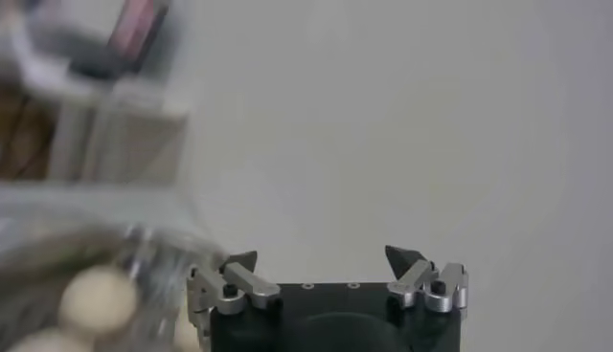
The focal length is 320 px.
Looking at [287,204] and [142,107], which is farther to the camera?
[142,107]

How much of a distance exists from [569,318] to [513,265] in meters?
0.076

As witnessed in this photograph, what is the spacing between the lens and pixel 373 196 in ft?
1.729

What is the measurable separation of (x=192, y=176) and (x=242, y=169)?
0.705 ft

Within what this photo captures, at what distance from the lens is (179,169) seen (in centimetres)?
91.8

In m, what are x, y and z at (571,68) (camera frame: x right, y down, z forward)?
(0.315, -0.136, 0.374)

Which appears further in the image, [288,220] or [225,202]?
[225,202]

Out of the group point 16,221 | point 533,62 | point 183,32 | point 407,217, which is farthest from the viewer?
point 183,32

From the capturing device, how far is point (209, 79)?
844 mm

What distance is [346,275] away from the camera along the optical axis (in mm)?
551

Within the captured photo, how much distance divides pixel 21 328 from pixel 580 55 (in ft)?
2.254

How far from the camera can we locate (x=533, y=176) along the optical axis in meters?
0.392

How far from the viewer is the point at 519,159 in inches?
15.80

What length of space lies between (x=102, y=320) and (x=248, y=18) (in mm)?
679

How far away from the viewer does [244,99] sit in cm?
74.2

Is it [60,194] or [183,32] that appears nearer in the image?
[60,194]

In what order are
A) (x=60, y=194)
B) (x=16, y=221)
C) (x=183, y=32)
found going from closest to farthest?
(x=16, y=221) → (x=60, y=194) → (x=183, y=32)

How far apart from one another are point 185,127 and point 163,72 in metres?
0.246

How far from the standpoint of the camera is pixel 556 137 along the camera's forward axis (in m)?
0.380

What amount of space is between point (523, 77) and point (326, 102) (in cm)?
31.1

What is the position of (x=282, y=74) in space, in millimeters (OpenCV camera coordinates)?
(-57, -229, 670)

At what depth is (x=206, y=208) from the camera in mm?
823

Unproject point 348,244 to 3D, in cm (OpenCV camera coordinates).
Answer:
(6.8, 10.9, 55.1)
